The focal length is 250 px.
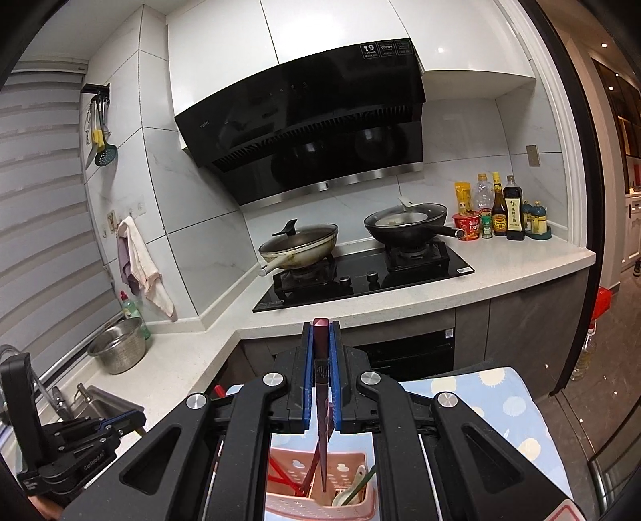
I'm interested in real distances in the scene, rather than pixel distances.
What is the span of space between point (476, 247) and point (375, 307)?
538 mm

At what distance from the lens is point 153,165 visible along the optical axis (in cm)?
63.0

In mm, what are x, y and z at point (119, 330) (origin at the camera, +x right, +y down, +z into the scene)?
(-792, 236, 708)

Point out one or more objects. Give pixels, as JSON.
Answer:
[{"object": "pink perforated utensil basket", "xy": [320, 497]}, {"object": "dark red chopstick", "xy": [322, 420]}]

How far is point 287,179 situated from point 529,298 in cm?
105.0

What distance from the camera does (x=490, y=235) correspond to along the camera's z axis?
89.4 cm

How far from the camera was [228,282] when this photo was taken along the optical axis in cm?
100.1

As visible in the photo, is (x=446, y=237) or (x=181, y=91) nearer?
(x=181, y=91)

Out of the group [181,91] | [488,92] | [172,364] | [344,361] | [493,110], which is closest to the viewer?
[344,361]

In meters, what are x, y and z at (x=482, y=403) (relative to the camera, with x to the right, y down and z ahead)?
(0.291, 0.244, 0.334)

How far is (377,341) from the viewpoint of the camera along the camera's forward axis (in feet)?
2.291

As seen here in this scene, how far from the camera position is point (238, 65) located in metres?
0.618

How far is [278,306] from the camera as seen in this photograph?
825mm

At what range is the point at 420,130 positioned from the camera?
82.4 cm

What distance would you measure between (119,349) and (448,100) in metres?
1.698

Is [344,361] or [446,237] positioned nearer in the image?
[344,361]

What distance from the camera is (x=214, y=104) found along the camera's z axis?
0.672 metres

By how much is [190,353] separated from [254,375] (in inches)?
9.70
